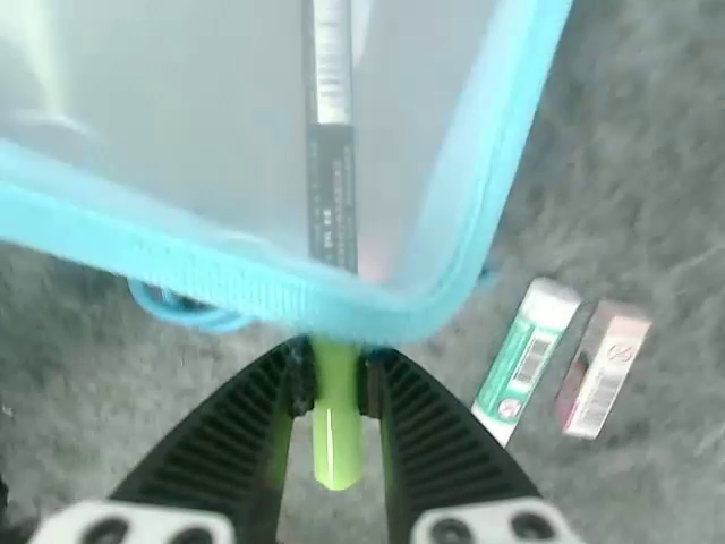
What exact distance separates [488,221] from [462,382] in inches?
4.99

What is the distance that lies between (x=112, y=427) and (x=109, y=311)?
63mm

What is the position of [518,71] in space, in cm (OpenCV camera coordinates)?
(3.3, -4.5, 11.6)

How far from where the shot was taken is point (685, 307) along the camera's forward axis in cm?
21.4

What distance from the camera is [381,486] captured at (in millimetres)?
254

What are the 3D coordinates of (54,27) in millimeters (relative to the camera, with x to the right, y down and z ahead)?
(-105, -80, 167)

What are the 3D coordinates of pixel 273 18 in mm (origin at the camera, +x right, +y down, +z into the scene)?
(-32, -82, 166)

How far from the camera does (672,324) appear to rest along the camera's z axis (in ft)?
0.71

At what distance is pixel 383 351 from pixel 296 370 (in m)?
0.02

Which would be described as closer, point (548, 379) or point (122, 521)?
point (122, 521)

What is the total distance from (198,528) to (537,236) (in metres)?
0.16

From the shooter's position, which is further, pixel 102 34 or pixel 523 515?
pixel 102 34

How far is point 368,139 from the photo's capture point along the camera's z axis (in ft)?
0.58

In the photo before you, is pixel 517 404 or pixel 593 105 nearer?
pixel 593 105

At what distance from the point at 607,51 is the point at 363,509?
230mm

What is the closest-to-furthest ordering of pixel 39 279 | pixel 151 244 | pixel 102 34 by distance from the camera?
pixel 151 244
pixel 102 34
pixel 39 279

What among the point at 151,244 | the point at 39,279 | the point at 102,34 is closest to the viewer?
the point at 151,244

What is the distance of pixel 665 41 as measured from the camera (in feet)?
0.56

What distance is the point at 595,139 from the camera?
18.5 centimetres

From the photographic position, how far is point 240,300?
0.11 metres

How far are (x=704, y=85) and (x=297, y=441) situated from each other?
8.64 inches

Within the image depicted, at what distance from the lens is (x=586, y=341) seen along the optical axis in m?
0.22

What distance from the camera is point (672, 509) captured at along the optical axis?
26.0cm
